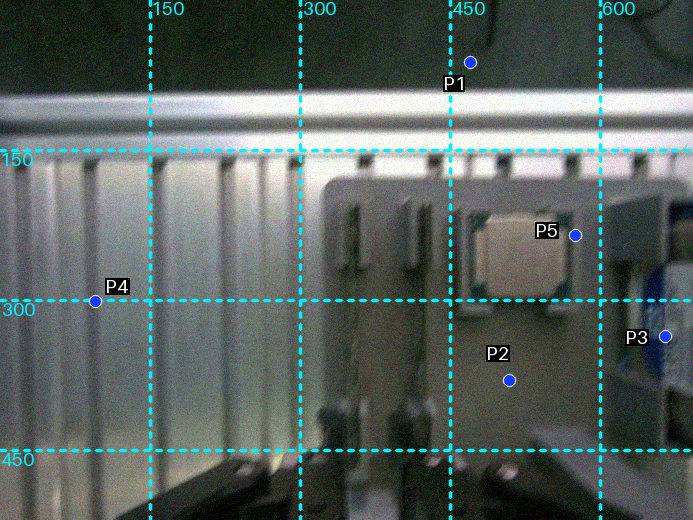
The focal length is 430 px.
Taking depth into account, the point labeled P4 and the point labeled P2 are 240 mm apart.
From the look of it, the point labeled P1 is 1088 mm from the camera.
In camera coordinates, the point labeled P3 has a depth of 204 mm.
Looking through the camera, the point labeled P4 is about 244 mm away.
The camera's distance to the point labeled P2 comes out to 238 mm.
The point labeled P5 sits 225 mm from the camera.
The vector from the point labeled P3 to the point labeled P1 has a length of 1057 mm.
